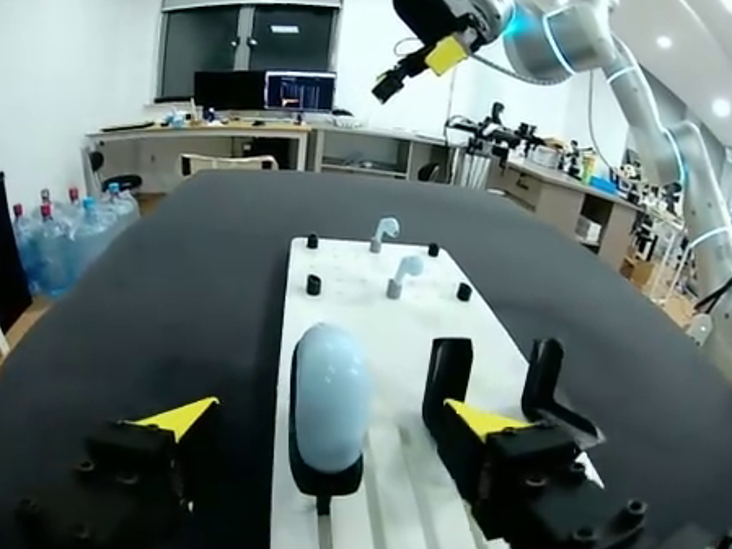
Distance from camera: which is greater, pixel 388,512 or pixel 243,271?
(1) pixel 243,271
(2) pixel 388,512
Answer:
(1)
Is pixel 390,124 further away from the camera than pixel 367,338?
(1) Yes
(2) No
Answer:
(1)
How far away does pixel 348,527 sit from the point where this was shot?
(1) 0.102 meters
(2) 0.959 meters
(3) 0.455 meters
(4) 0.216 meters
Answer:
(1)
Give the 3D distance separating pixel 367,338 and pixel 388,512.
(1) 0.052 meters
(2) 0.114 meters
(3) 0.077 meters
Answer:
(2)
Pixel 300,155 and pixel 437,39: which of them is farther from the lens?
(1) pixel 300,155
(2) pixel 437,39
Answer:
(1)
